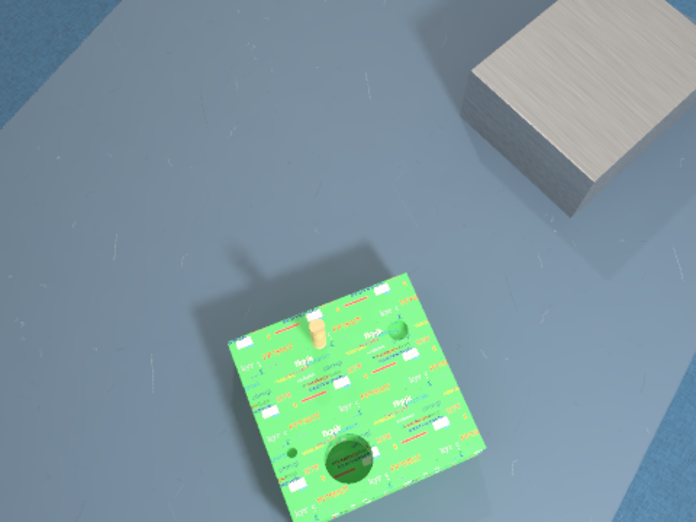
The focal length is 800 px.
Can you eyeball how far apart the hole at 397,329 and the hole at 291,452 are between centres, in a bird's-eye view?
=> about 0.123 metres
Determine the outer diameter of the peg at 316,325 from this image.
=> about 0.011 metres
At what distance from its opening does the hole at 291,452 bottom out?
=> about 0.006 metres
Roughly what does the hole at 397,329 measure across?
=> about 0.017 metres
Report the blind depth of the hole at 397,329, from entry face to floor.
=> about 0.006 metres
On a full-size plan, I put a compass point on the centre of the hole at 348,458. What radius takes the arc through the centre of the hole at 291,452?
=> about 0.042 metres
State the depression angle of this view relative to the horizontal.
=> about 69°
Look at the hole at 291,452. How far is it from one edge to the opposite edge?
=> about 0.008 metres
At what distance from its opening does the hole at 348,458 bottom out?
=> about 0.039 metres
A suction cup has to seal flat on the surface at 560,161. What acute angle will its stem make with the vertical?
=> about 89°
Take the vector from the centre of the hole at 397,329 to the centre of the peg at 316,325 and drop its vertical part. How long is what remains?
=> about 0.062 metres
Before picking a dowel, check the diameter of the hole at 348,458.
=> about 0.037 metres
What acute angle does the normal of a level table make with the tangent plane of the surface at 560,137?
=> about 89°
